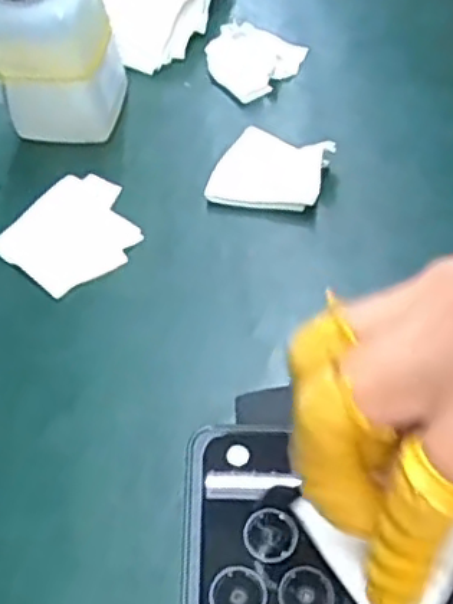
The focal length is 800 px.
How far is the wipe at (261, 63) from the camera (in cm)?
45.9
